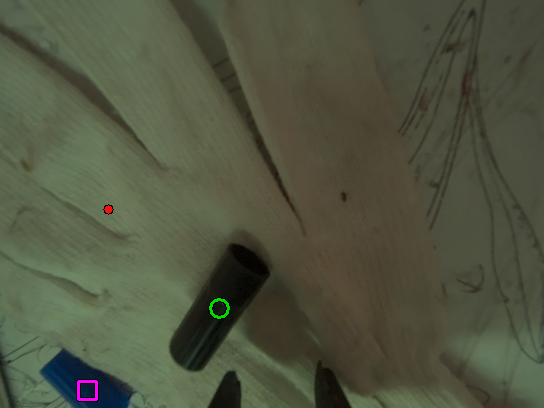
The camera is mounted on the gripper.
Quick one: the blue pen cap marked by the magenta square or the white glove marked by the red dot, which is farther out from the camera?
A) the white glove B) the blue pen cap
B
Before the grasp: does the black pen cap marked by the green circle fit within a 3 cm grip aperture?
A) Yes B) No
A
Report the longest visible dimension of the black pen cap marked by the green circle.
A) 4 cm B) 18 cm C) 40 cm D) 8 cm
A
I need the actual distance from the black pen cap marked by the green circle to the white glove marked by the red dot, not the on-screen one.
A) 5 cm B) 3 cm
A
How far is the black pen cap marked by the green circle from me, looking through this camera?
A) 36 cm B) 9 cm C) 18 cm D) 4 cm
B
